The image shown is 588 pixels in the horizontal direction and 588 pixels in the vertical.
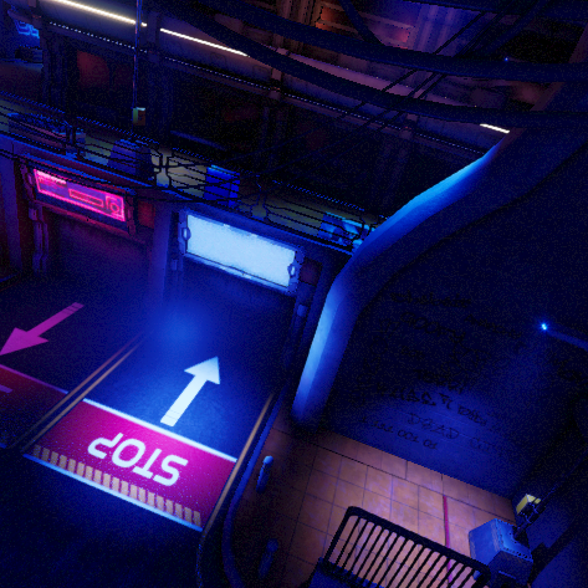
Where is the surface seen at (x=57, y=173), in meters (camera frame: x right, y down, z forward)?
(-6.87, -3.58, 11.84)

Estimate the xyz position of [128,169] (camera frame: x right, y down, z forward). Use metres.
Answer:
(-5.07, -3.89, 12.36)

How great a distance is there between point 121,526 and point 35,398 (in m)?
4.20

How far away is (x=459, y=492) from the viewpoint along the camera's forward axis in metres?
10.8

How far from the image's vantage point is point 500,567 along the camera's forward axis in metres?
8.81

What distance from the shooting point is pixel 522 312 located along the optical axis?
8.45 m

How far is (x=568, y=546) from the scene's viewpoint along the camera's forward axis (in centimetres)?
835

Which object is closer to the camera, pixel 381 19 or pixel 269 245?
pixel 269 245

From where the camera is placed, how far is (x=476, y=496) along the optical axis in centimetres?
1084

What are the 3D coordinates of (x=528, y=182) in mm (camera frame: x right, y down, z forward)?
(4355, -2082, 6946)

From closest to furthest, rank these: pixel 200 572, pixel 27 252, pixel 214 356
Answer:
pixel 200 572, pixel 214 356, pixel 27 252

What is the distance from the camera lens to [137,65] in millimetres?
11203

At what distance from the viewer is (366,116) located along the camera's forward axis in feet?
46.1

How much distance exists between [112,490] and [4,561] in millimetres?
1948

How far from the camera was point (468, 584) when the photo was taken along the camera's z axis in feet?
29.4

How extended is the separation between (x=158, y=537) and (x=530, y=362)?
347 inches

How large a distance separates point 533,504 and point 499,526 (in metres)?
1.11

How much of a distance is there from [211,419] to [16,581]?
475 cm

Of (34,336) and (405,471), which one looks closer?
(405,471)

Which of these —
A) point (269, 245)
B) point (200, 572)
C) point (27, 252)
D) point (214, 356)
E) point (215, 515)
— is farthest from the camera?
point (27, 252)

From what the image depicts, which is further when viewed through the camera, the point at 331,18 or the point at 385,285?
the point at 331,18

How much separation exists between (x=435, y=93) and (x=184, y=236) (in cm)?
1014

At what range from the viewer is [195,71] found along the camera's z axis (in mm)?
14923
